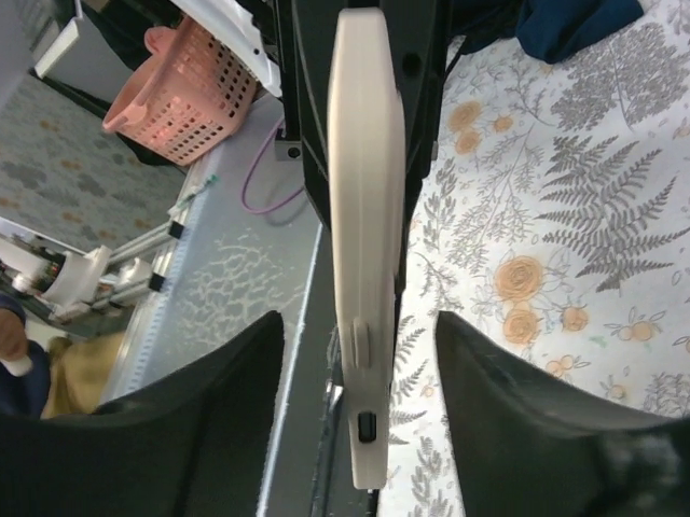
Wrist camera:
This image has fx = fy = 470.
Is the camera closer to the spot at pixel column 624, row 224 than to the spot at pixel column 189, row 140? (Y/N)
Y.
Measure the spot at pixel column 535, row 411 to the spot at pixel column 280, row 478, straight line. Answer in meters. Number only.
0.416
What's the length of the vector from the spot at pixel column 189, row 140 to the spot at pixel column 293, row 37 in meters? Number only.
0.820
distance from camera to the spot at pixel column 535, row 411 in meters? Number only.
0.070
Depth check: is the spot at pixel column 293, row 37 in front of the spot at pixel column 520, row 251 from the camera's point of view? (Y/N)
Y.
